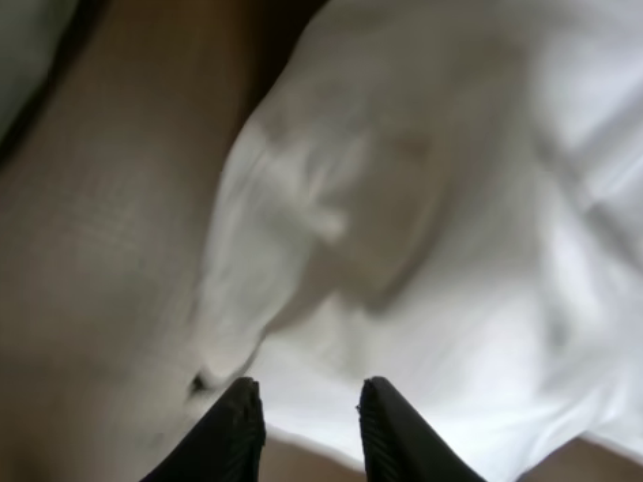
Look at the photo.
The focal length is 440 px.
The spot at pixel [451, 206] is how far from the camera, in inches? 6.7
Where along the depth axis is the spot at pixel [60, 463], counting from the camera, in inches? 7.5
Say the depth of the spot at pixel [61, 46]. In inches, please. 5.3
